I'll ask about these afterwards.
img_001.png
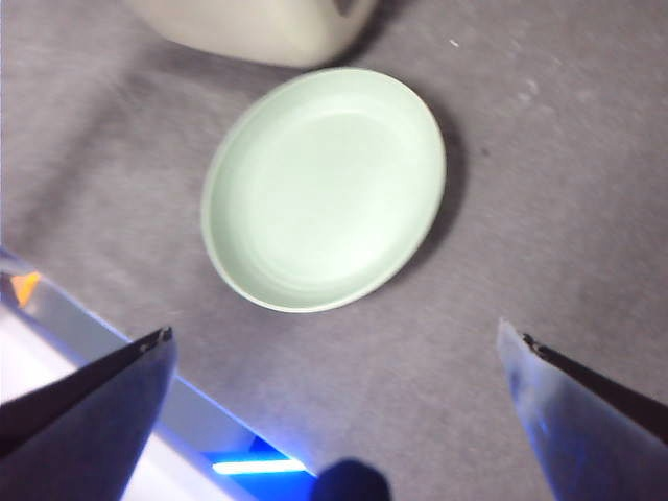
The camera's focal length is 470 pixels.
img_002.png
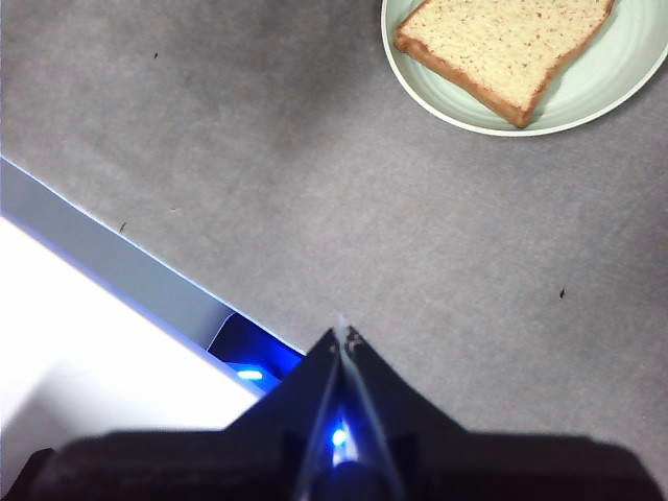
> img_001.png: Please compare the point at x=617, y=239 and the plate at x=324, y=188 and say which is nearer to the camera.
the point at x=617, y=239
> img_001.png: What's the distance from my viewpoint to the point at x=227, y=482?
34.4 centimetres
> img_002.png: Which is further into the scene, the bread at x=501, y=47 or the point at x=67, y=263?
the point at x=67, y=263
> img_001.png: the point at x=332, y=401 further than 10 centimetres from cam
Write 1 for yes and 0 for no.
1
